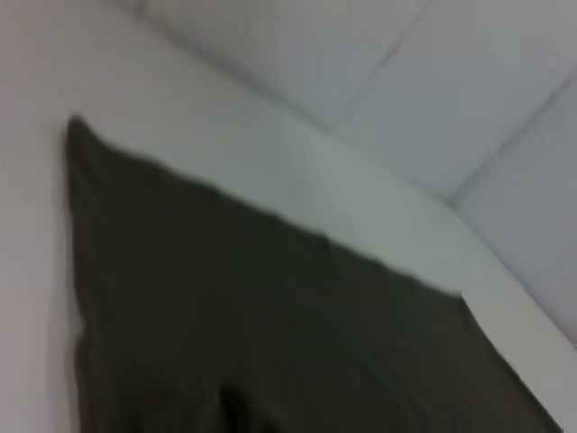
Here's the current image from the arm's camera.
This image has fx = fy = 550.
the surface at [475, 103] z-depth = 1073 mm
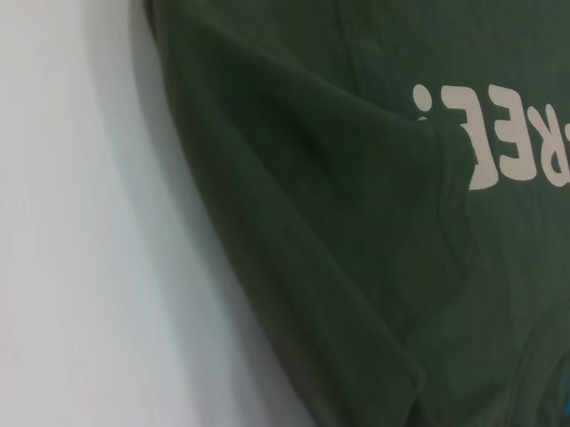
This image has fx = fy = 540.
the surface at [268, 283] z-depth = 179 mm
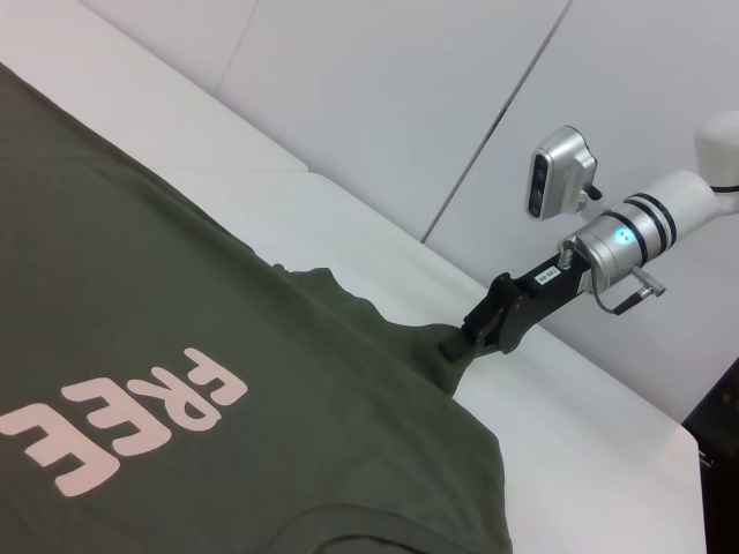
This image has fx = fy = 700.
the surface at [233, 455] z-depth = 367 mm
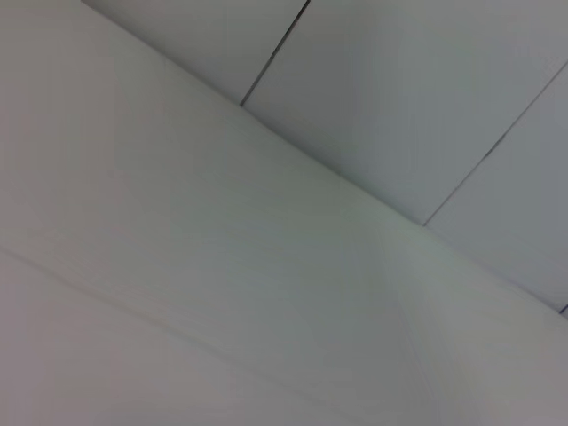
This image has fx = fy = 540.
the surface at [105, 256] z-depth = 328 mm
